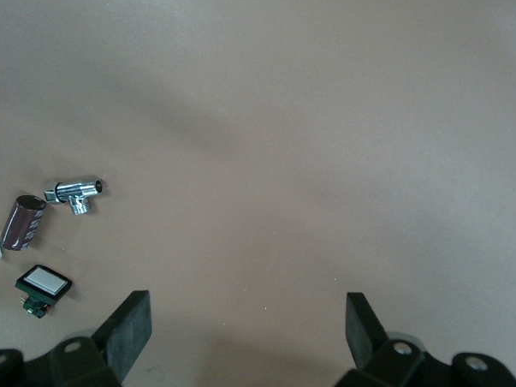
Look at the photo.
Input: Work out how much the end effector should move sideways and vertically to point at the chrome fitting near (75,192).
Options: left: 8.1 inches, down: 1.4 inches | left: 8.1 inches, up: 1.4 inches | right: 8.1 inches, down: 1.4 inches | right: 8.1 inches, up: 1.4 inches
Output: left: 8.1 inches, up: 1.4 inches
Input: Specify the displacement of the fingertips to the brown cylinder near (25,223), resolved along the gripper's left-right, up-down and forward-back axes.
Options: left: 10.6 inches, up: 0.0 inches, forward: 8.3 inches | right: 10.6 inches, up: 0.0 inches, forward: 8.3 inches
Output: left: 10.6 inches, up: 0.0 inches, forward: 8.3 inches
Input: The chrome fitting near (75,192): still ahead of the fingertips after they advance 20 inches in the direction they face?
Options: Yes | No
Output: No
